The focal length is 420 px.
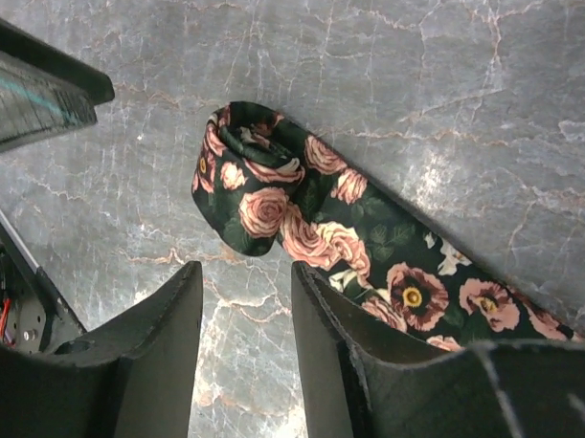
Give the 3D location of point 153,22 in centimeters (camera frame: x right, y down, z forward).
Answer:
(-8.7, -12.3, 25.1)

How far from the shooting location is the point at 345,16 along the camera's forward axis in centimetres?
17.7

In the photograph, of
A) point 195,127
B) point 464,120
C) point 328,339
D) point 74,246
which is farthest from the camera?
point 74,246

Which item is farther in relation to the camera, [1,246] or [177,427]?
[1,246]

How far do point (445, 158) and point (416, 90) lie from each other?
28 millimetres

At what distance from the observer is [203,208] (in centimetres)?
17.5

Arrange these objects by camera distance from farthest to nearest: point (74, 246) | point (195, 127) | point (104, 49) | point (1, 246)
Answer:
point (1, 246)
point (74, 246)
point (104, 49)
point (195, 127)

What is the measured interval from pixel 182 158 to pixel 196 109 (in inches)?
1.16

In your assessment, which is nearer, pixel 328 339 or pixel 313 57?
pixel 328 339

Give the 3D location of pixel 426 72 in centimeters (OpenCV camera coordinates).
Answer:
(4.9, -5.4, 15.9)

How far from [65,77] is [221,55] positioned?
3.12 inches

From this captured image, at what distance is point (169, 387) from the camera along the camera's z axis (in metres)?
0.08

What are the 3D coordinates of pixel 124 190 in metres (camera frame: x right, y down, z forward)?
(-0.114, -0.019, 0.272)

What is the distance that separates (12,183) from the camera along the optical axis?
1.271ft

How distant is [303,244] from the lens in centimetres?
18.1

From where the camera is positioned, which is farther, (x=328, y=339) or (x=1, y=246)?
(x=1, y=246)

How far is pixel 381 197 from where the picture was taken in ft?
0.52

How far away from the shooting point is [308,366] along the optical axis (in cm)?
10.3

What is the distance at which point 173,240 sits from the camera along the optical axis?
244 millimetres

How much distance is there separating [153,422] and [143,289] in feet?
0.68

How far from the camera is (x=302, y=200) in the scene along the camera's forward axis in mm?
180

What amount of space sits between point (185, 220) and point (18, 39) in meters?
0.12

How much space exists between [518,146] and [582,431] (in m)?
0.13
